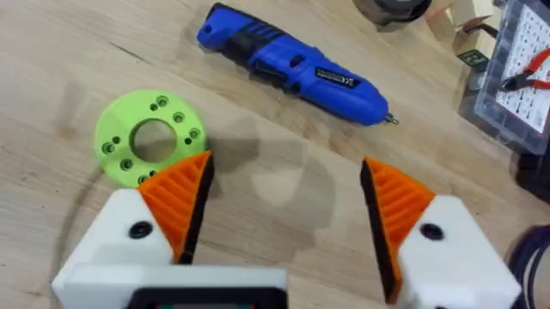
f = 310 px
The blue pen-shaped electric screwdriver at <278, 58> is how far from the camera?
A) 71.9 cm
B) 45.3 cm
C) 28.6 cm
C
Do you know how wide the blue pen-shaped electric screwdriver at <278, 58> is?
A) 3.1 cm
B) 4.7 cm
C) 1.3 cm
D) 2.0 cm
B
